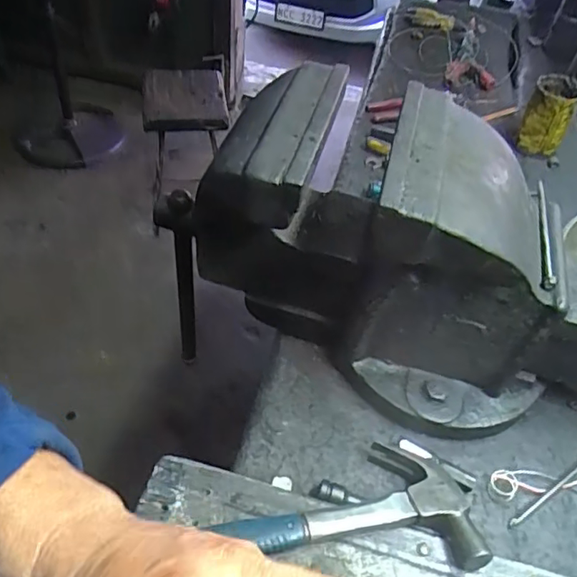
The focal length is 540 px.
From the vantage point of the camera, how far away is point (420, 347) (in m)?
0.570

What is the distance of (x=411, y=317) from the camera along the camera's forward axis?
54.1 centimetres

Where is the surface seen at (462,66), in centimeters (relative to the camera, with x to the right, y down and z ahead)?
(35.8, -45.6, 112.2)

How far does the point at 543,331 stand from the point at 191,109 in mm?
1425

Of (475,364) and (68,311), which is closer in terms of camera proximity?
(475,364)

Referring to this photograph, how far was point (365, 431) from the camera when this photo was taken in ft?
1.947

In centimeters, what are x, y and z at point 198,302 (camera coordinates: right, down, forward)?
(-28.1, 4.4, 169.0)

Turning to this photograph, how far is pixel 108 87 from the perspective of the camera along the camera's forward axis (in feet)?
7.323

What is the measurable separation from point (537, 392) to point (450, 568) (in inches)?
8.70

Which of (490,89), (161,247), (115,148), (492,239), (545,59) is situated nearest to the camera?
(492,239)

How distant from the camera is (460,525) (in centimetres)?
50.2

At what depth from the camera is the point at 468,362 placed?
0.572m

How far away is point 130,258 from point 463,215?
1504 mm

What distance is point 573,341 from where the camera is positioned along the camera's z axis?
53.4 cm

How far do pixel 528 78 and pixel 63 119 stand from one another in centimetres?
175.6

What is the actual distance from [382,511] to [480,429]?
0.158 m

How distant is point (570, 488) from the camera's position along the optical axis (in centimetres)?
58.2

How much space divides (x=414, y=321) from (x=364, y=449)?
14.7 centimetres

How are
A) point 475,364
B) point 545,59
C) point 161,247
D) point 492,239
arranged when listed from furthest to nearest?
point 161,247 > point 545,59 > point 475,364 > point 492,239

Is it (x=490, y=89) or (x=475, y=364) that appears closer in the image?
(x=475, y=364)

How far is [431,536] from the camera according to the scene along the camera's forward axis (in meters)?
0.512

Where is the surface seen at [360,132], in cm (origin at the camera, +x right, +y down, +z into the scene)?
(13.1, -28.4, 99.1)

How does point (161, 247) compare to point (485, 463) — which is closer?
point (485, 463)
